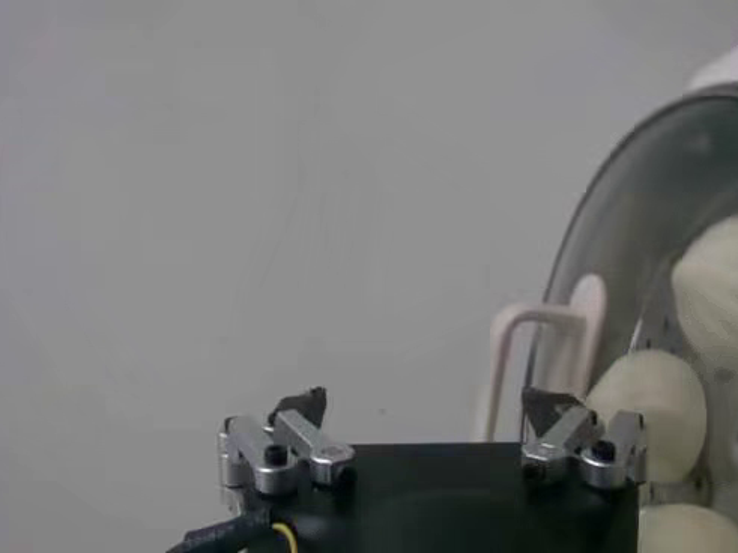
For this image, determine the depth of pixel (220, 493). Report lengths in m. -> 0.538 metres
For this image, determine the depth of pixel (23, 413). Report lengths in m. -> 0.550 metres
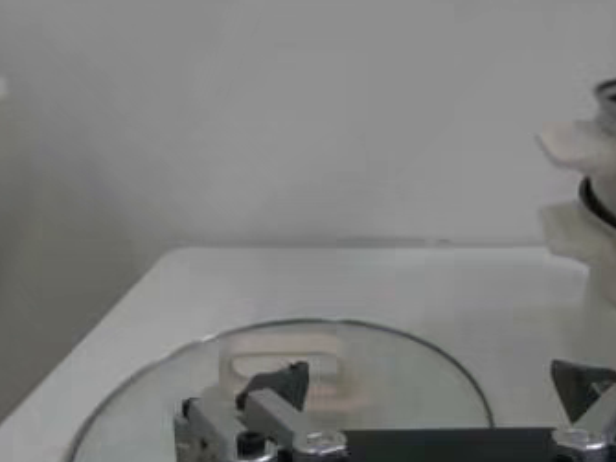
For this image, determine the depth of pixel (182, 24). Report lengths in m. -> 0.694 metres
For this image, determine the depth of pixel (87, 205). Report lengths in m. -> 0.800 metres
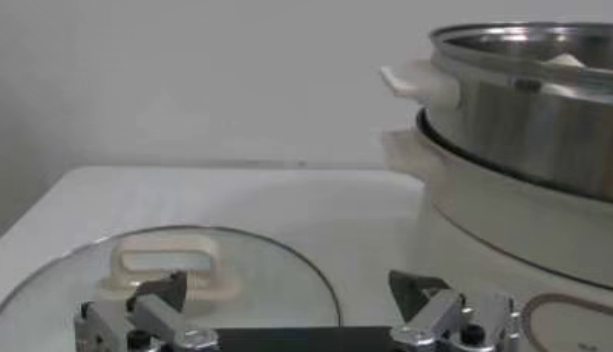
For this image, determine the depth of the steamer at (596, 106). Report lengths in m. -> 0.288 metres
For this image, determine the depth of pixel (419, 19). Report lengths in m. -> 0.668 metres
